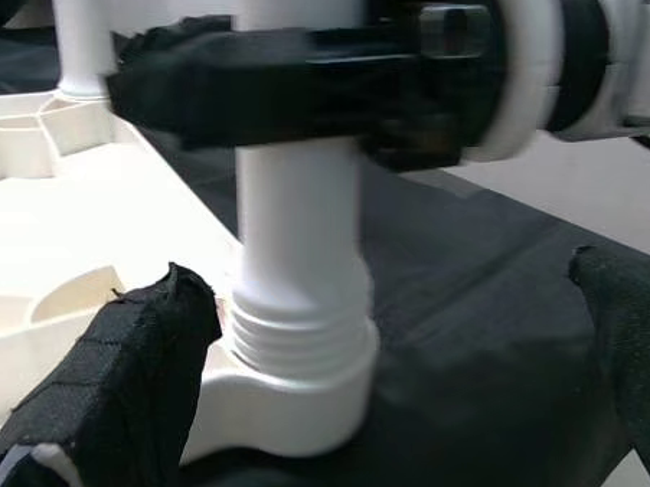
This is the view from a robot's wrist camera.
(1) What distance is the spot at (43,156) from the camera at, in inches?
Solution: 14.4 in
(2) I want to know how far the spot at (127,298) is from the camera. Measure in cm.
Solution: 8.8 cm
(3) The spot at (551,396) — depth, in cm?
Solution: 24.0 cm
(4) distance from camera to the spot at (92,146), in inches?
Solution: 16.1 in
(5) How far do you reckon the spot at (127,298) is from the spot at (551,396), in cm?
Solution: 20.4 cm
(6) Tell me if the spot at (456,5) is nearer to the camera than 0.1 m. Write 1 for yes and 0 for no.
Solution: 0
